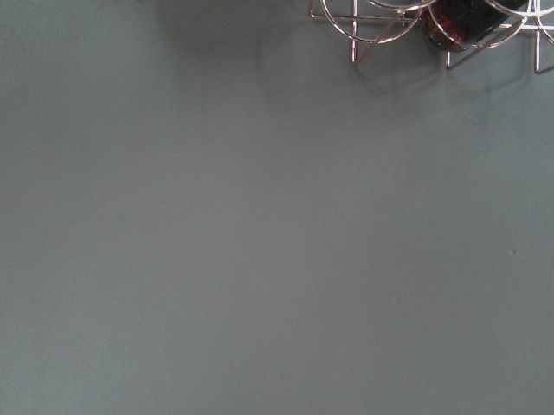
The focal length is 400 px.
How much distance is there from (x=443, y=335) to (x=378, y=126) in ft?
0.682

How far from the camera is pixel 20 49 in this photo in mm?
357

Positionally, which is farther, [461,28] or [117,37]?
[117,37]

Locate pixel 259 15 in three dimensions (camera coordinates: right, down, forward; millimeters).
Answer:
(-17, -179, 368)

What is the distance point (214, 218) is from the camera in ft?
1.214

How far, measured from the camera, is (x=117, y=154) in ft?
1.194

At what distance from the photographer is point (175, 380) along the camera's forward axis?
37.1 cm

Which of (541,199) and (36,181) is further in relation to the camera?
(541,199)

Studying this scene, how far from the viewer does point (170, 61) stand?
0.365 meters

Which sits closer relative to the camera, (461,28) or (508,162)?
(461,28)

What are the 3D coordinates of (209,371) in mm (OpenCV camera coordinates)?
(-62, 150, 373)

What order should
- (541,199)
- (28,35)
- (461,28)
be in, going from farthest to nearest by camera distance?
(541,199) > (28,35) > (461,28)

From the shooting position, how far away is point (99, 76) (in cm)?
36.1

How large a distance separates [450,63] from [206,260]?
0.295m

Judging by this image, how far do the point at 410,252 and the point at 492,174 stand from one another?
4.26 inches

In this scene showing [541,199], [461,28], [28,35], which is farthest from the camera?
[541,199]

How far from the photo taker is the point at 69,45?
35.9cm

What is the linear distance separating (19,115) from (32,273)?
0.467 ft

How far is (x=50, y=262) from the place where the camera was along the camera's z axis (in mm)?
363

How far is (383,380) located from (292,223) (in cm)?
17.3

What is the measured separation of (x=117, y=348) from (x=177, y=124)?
0.697ft

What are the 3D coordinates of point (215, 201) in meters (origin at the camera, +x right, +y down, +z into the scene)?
(-0.057, -0.008, 0.370)

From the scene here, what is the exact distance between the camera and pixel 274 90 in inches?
14.59
